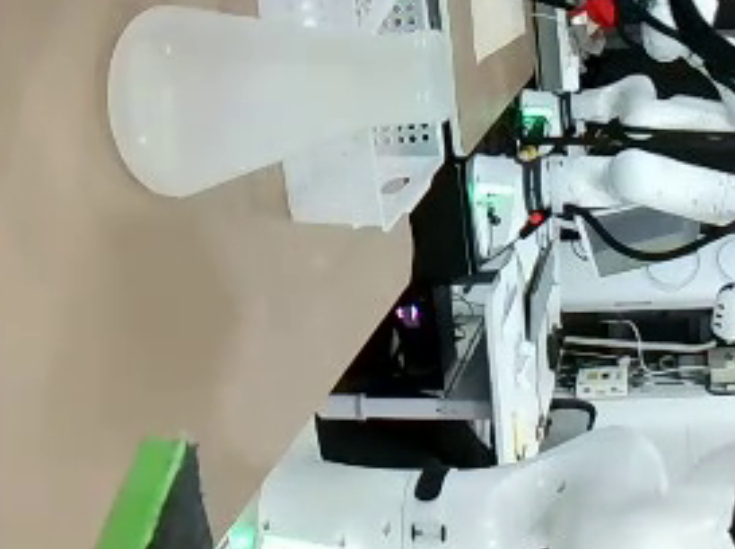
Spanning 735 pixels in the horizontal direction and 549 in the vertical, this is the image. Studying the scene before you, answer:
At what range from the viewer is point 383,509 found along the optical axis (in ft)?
2.965

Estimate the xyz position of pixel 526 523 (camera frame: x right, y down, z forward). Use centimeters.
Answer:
(14.5, 23.6, 89.1)

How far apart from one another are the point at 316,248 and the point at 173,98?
29.4cm

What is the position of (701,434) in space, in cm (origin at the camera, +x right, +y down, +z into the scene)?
(164.2, 82.1, 462.1)

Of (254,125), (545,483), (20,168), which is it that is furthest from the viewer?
(545,483)

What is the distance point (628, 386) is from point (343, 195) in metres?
4.634

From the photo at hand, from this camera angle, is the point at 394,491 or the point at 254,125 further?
the point at 394,491

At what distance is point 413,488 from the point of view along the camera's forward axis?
0.914 meters

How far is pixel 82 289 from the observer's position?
0.462 meters

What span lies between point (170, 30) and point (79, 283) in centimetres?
14.1

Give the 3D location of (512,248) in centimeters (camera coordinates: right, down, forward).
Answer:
(32.2, -5.5, 215.0)

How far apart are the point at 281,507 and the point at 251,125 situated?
54.2 cm

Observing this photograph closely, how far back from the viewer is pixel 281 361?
2.285 feet

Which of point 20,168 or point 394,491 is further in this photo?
point 394,491

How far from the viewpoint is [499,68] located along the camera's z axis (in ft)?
7.351

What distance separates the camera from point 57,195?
442mm

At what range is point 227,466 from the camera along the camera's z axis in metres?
0.606

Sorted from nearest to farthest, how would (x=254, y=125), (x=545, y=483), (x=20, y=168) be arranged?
(x=20, y=168), (x=254, y=125), (x=545, y=483)

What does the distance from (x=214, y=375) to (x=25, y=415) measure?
188mm

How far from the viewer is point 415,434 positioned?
2.449 m

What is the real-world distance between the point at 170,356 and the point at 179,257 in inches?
2.28

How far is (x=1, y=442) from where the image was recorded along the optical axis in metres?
0.396
